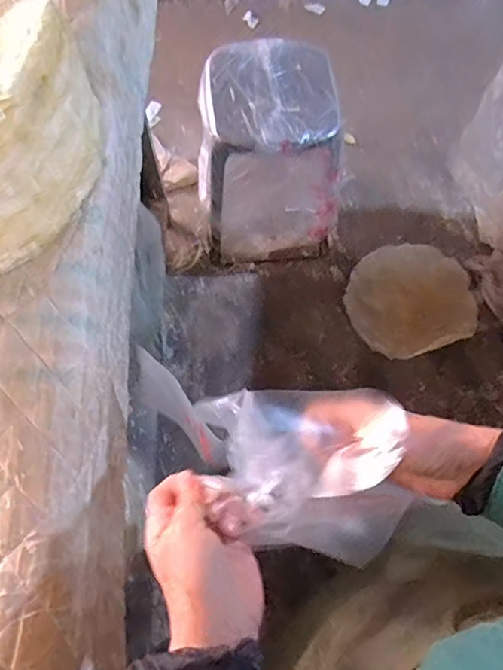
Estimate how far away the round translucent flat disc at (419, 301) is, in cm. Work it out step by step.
Endpoints: (342, 301), (476, 301)
Actual span ≈ 38.1 cm
Apparent span = 476 - 342 = 134 px
Focal length ≈ 520 px
Distance = focal length * actual span / apparent span = 520 * 38.1 / 134 = 147.9 cm
